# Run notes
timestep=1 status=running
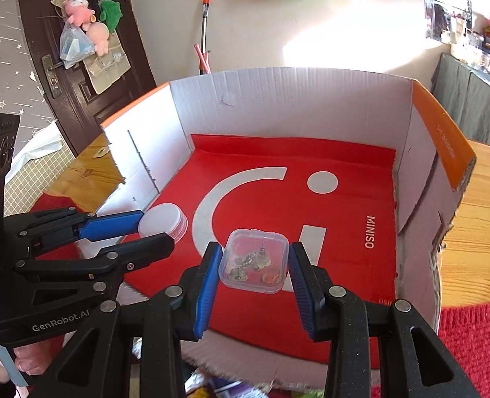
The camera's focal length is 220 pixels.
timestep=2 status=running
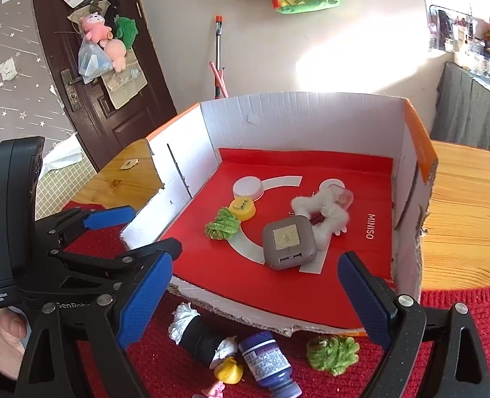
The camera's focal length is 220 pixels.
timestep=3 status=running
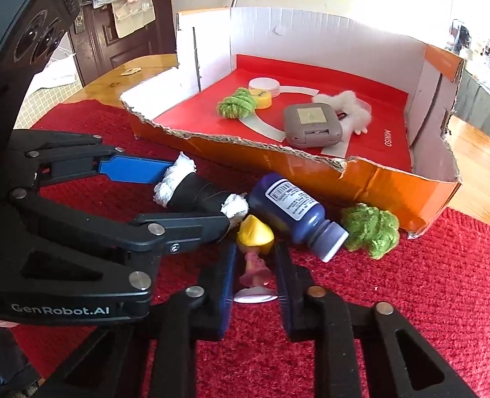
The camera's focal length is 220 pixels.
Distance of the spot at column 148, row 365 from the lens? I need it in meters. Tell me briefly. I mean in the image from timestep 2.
About 0.152 metres.
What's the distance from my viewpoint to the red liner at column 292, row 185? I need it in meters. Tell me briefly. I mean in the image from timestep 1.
Maybe 0.230 metres.
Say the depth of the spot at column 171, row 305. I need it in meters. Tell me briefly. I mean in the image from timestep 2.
About 0.199 metres.
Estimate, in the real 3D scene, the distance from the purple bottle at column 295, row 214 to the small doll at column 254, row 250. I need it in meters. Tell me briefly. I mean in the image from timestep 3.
The distance is about 0.029 metres.
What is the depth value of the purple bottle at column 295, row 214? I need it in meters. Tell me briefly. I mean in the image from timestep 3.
I'd say 0.113 metres.
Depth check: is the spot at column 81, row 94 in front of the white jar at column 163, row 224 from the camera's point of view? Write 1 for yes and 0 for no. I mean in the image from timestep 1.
0
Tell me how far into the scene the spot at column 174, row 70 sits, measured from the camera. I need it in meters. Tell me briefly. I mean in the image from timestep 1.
Estimated at 1.314 metres.
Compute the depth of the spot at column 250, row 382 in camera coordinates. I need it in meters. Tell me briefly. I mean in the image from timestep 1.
Estimated at 0.076 metres.
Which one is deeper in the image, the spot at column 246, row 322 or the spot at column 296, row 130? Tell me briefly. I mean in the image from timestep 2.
The spot at column 296, row 130, it's more distant.
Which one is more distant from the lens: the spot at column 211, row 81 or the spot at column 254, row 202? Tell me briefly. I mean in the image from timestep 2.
It would be the spot at column 211, row 81.
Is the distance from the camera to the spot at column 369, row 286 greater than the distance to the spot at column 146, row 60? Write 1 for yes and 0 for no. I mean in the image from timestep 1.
0
